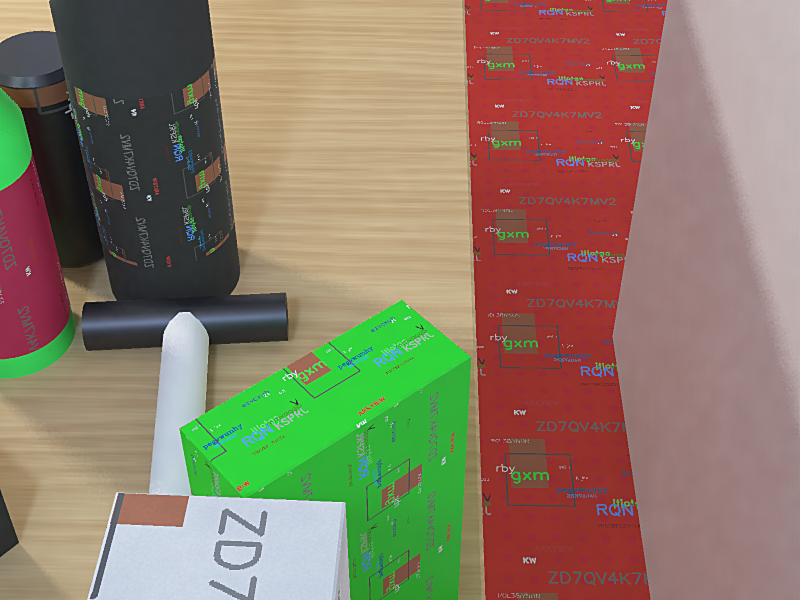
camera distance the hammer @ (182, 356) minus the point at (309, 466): 22.8 centimeters
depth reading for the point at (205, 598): 32.7 centimeters
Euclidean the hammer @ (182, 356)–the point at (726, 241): 54.4 centimeters
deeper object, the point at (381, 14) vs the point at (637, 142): The point at (637, 142)
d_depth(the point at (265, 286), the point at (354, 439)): 29.4 centimeters
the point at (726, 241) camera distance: 104.0 centimeters
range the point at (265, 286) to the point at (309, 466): 31.5 centimeters
